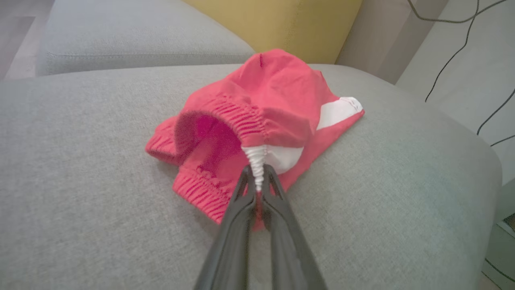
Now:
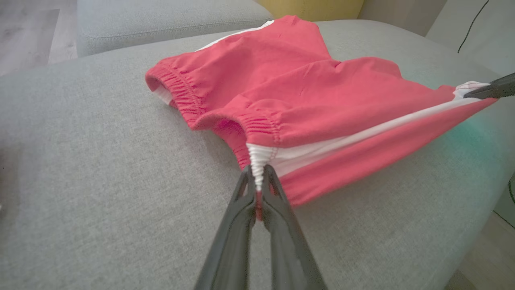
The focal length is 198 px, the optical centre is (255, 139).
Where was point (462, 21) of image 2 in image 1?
[429, 72]
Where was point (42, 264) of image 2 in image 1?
out of view
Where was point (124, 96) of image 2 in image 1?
[62, 137]
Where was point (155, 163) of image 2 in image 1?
[81, 246]
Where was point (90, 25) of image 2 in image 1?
[54, 41]
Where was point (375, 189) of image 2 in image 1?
[368, 277]
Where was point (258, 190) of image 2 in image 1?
on the gripper
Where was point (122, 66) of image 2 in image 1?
[72, 96]
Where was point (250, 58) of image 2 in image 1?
hidden
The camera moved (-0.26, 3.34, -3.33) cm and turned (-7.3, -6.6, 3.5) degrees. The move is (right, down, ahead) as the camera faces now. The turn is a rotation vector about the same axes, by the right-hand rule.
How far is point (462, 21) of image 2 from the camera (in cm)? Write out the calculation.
Same point in image 1: (429, 72)
Lens distortion: too large to triangulate
Depth by eye ≈ 64.4 cm
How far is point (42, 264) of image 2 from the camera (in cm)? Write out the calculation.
Same point in image 1: out of view, so can't triangulate
Depth by eye ≈ 11.1 cm
